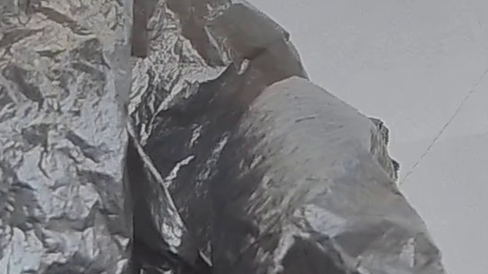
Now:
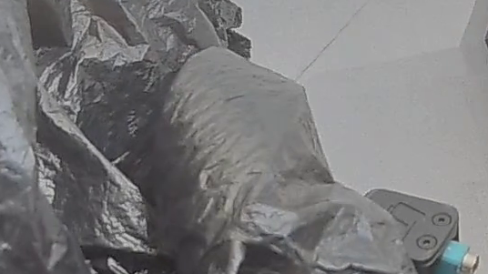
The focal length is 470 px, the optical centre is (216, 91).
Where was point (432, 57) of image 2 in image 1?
out of view
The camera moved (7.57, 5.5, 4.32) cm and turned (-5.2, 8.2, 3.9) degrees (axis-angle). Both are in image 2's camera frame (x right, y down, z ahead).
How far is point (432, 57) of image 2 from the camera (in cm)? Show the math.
Same point in image 1: out of view, so can't triangulate
Estimated depth ~ 106.1 cm
